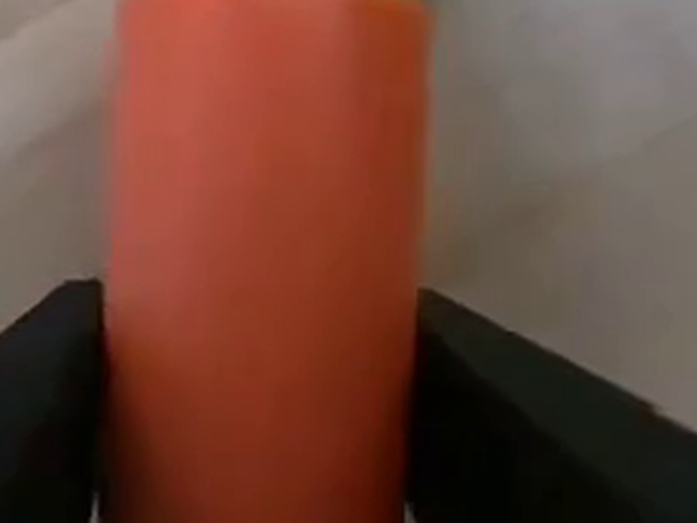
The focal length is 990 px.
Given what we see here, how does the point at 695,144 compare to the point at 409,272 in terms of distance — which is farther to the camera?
the point at 695,144

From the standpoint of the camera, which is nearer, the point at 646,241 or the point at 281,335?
the point at 281,335

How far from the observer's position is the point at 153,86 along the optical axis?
0.269 ft

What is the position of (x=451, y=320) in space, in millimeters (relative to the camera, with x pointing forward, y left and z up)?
(99, -9, -5)

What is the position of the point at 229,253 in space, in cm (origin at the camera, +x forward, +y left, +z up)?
(8.2, 1.0, 0.1)

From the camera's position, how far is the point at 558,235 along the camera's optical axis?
4.67 inches

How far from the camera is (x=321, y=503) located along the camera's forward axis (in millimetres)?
87

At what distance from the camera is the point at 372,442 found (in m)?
0.089

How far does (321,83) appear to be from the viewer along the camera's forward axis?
0.266ft

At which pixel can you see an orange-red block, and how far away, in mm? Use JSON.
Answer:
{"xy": [263, 317], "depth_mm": 83}

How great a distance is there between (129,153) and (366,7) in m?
0.024

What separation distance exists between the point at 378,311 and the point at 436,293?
29 millimetres

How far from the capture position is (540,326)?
12.0cm

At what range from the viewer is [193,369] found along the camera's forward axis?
8.3 cm

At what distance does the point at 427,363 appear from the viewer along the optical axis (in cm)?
9.4

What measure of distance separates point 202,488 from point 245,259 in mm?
20
